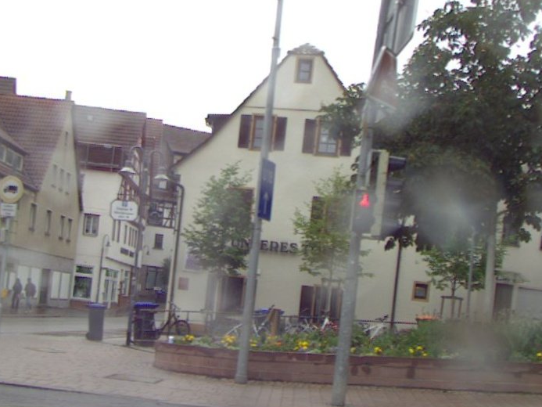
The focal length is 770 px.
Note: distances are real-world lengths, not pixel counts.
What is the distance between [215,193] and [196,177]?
3909mm

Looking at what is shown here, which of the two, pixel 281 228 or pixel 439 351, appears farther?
pixel 281 228

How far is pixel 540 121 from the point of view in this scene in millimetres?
15568

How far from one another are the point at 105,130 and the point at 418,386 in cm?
4842

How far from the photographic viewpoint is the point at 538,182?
14.7m

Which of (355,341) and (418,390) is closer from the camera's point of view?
(418,390)

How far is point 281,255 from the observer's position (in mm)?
29921

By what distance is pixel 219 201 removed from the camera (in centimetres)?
2683

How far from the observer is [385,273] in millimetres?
29463

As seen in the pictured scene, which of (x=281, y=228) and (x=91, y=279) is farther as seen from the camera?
(x=91, y=279)

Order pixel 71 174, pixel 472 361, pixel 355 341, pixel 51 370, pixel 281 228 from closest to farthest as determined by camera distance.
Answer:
1. pixel 51 370
2. pixel 472 361
3. pixel 355 341
4. pixel 281 228
5. pixel 71 174

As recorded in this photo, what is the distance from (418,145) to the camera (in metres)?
14.6

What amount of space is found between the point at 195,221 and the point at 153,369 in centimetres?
1840

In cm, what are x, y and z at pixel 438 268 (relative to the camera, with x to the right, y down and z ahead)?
(552, 216, 2660)

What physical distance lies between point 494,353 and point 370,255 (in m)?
16.2

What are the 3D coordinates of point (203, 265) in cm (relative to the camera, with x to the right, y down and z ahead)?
(-268, 236, 3018)

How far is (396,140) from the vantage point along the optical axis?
16788 millimetres

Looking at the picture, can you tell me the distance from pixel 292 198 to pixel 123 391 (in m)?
21.0

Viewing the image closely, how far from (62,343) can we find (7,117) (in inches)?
205

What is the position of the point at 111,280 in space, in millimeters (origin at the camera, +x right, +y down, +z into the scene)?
(-12219, 5596, 57469)

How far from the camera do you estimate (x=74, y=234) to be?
2060 inches

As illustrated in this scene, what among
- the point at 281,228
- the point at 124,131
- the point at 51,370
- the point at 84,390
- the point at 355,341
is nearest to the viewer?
the point at 84,390

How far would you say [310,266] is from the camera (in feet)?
97.5
